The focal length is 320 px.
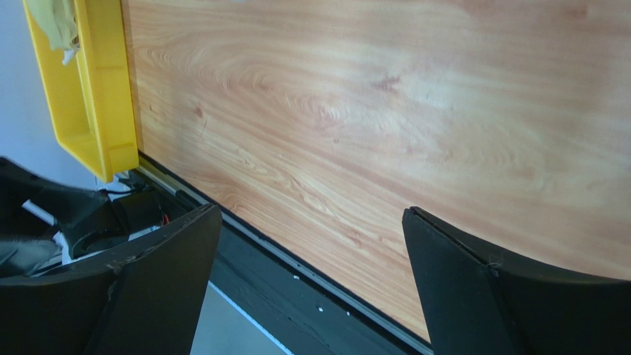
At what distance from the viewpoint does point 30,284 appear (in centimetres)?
5.3

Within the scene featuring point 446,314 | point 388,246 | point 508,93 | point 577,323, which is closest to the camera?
point 577,323

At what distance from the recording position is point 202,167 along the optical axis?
438mm

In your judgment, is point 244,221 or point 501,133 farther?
point 244,221

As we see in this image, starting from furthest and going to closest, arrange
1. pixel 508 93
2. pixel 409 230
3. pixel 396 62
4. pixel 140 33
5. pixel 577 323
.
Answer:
pixel 140 33 → pixel 396 62 → pixel 508 93 → pixel 409 230 → pixel 577 323

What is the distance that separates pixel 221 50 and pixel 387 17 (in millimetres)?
198

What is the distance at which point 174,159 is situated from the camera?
1.587 feet

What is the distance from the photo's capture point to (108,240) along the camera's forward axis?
43.7cm

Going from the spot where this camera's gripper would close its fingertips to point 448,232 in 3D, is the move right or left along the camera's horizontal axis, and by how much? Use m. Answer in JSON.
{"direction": "right", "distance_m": 0.047}

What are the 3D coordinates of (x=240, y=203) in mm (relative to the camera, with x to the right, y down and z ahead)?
(-89, 34, 403)

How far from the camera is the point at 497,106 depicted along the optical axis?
199mm

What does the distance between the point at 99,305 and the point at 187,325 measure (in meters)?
0.05

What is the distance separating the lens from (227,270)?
0.46 m

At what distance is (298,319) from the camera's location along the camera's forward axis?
0.38 m

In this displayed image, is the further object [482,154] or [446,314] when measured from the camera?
[482,154]

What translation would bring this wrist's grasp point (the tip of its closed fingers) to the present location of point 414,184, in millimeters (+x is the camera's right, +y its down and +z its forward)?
(81, -11, 98)

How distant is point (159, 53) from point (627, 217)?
49.8cm

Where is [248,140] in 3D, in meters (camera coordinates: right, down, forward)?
(-0.071, -0.041, 0.360)

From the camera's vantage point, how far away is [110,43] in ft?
1.51

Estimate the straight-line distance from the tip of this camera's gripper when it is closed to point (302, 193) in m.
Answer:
0.18

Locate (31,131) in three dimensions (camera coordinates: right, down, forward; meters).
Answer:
(-0.551, -0.089, 0.620)

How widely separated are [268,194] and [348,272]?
0.12 meters

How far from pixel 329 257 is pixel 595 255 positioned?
0.21 m

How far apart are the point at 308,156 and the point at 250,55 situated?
12.1 cm

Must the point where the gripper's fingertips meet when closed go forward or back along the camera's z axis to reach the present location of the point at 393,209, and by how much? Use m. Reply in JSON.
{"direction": "forward", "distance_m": 0.116}

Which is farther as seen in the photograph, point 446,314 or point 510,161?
point 510,161

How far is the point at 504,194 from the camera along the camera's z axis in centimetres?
20.9
